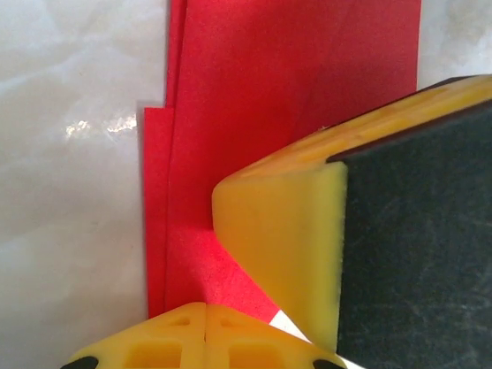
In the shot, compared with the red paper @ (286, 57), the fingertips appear lower.
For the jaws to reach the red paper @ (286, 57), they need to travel 0.022 m right, 0.064 m up and 0.032 m forward.
